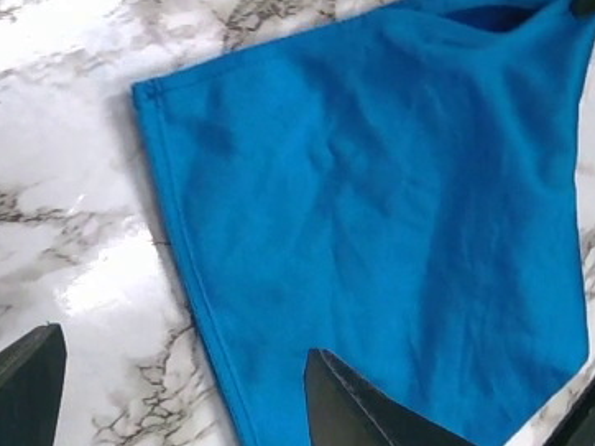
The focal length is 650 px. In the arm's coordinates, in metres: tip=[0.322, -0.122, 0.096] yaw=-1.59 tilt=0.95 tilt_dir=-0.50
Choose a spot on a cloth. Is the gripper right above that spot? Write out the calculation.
Cloth: at (362, 175)
Where the gripper would land: (61, 325)
Error right in the image: about 0.136 m
Error up in the image: about 0.057 m
Image right, in the arm's axes = (cos(yaw), sin(yaw)) = (cos(-1.59), sin(-1.59)) = (-0.019, -1.000)
Image up, in the arm's axes = (-sin(yaw), cos(yaw)) = (1.000, -0.019)
Move = error right * image right + error up * image up = 0.136 * (-0.019, -1.000) + 0.057 * (1.000, -0.019) = (0.054, -0.137) m
Goal = tip + move = (0.322, -0.122) + (0.054, -0.137) = (0.376, -0.259) m
Distance to move = sqrt(0.054^2 + (-0.137)^2) = 0.147 m
Lined up (within 0.02 m)? 0.147 >= 0.02, so no
